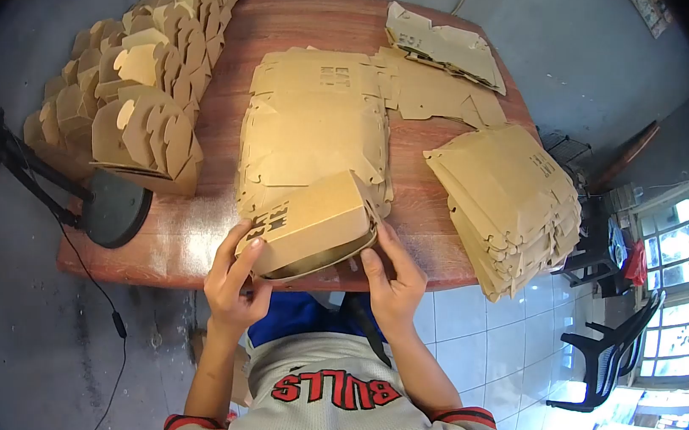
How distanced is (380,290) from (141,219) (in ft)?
1.21

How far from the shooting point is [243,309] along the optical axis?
0.858 feet

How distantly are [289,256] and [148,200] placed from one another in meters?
0.27

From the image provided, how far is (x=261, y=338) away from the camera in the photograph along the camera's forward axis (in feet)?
1.54

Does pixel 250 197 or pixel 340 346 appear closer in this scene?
pixel 250 197

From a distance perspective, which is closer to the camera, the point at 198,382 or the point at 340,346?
the point at 198,382

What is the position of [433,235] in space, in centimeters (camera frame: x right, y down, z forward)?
(13.8, 3.1, 38.5)

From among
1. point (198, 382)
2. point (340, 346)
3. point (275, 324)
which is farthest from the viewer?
point (275, 324)

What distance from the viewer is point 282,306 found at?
52.5 centimetres

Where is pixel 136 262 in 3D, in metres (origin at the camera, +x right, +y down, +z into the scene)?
(-0.324, 0.068, 0.305)

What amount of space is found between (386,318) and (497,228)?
191mm

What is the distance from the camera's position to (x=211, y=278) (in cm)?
25.2

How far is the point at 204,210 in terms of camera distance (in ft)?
1.15

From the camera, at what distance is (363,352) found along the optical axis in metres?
0.43

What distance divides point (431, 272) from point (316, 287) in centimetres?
17.1

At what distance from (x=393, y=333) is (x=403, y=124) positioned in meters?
0.34

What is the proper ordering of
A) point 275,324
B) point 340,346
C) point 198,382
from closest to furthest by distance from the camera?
point 198,382 → point 340,346 → point 275,324

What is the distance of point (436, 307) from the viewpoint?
105.8 cm

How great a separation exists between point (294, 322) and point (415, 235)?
312 mm

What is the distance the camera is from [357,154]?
1.171 feet

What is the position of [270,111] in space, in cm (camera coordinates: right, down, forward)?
(-11.1, -15.9, 36.4)

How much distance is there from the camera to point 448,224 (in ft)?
1.28
